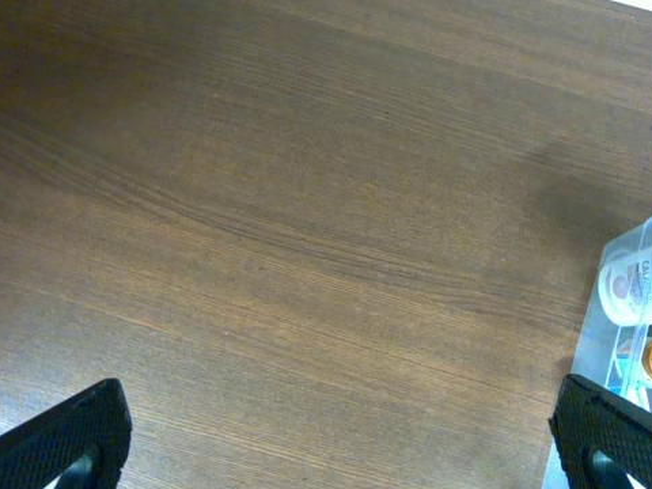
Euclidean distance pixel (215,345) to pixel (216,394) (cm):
4.3
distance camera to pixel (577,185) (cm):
45.5
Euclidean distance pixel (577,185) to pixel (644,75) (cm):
17.4
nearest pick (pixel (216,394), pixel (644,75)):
pixel (216,394)
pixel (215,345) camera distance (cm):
41.2
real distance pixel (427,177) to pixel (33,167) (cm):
40.5
